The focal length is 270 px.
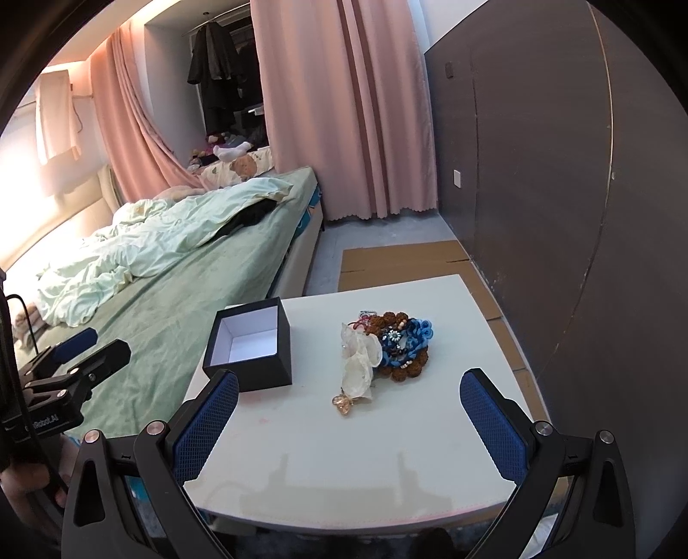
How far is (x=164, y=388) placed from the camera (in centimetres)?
32.7

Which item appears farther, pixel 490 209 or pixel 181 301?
pixel 490 209

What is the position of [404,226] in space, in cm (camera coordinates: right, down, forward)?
(37.4, -45.4, 167.3)

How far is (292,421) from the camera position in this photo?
27.7 cm

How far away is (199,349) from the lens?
0.402 metres

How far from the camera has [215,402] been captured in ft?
0.272

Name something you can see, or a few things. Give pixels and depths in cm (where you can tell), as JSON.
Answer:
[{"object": "bed", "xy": [181, 280], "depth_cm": 61.7}, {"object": "black box", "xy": [252, 351]}]

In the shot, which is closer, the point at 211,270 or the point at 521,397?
the point at 521,397

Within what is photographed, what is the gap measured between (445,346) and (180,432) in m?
0.320

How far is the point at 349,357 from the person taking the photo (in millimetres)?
306

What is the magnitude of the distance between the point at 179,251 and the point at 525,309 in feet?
3.814

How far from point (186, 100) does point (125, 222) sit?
1562 millimetres

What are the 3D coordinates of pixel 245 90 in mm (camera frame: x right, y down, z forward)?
(-991, -1989, 1861)

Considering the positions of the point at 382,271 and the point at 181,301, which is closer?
the point at 181,301

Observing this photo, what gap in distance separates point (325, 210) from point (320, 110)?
0.694 m

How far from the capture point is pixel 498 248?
36.18 inches

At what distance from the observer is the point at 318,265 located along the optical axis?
4.759 ft

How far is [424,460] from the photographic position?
21.6cm
